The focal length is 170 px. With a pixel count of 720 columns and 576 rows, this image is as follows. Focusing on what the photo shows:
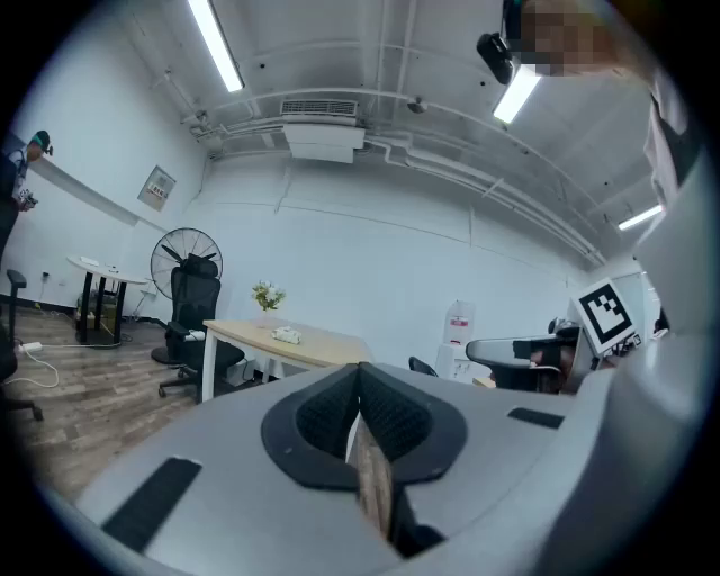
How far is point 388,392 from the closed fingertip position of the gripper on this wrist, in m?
0.033

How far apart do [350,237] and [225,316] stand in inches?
72.08

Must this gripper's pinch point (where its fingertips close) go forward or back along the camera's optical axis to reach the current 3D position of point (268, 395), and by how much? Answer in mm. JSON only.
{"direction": "back", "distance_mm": 44}

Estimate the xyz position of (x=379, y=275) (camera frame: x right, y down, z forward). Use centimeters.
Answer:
(23.3, -11.7, 190.1)

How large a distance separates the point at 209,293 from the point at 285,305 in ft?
2.588

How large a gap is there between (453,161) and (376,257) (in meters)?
1.474

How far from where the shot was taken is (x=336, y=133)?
152.6 centimetres

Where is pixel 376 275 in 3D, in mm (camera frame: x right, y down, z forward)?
(194, -117, 1900)

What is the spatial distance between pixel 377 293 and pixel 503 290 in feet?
5.866

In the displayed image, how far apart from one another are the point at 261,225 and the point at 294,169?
99.7cm

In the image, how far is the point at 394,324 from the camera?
181.7cm

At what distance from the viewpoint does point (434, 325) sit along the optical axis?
6.008ft

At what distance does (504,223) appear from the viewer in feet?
6.913

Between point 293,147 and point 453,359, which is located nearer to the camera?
point 453,359

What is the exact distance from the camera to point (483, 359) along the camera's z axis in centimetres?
15.4

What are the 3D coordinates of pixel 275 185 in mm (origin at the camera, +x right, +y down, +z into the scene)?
(-1200, -1438, 2079)

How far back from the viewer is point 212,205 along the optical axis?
2021mm

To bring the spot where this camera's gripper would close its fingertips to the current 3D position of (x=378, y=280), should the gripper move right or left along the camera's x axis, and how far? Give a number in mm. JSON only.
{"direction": "right", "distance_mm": 210}

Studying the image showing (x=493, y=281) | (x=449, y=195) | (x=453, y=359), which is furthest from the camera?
(x=449, y=195)

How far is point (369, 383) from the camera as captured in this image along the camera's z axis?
3.69 inches

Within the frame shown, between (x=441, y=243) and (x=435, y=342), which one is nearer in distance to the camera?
(x=435, y=342)

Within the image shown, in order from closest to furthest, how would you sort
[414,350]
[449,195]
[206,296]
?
[206,296]
[414,350]
[449,195]

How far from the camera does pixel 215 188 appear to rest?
207.0cm

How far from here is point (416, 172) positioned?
216.1 centimetres

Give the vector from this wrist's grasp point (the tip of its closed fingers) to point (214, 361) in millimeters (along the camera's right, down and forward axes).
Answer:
(-899, 418, 696)

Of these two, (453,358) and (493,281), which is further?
(493,281)

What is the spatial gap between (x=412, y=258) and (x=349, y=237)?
785 mm
